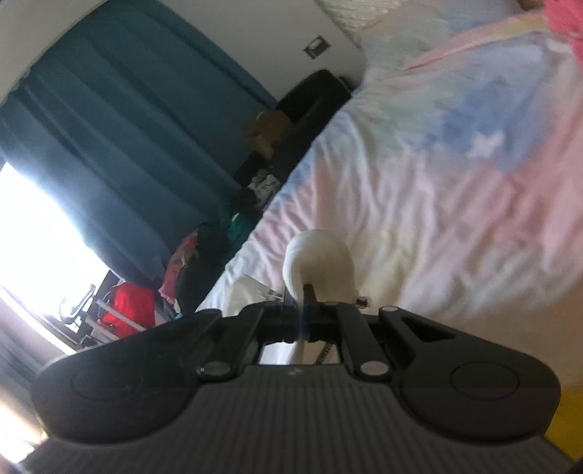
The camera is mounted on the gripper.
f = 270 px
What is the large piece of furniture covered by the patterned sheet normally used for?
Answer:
Sleeping or resting
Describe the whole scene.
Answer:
The view is tilted and shows a room with a bed covered in a pastel patterned sheet, next to a blue-grey curtain and a bright window. A black gripper is in the foreground with a pale, rounded item at its tips. Several dark and red items sit in the background between the bed and the curtain.
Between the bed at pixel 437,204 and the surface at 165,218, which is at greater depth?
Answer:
the surface at 165,218
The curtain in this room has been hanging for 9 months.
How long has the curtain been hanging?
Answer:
The curtain has been hanging for 9 months.
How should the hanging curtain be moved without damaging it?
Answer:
Slide it gently by the edge
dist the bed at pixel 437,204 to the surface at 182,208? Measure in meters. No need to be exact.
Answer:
1.5 meters
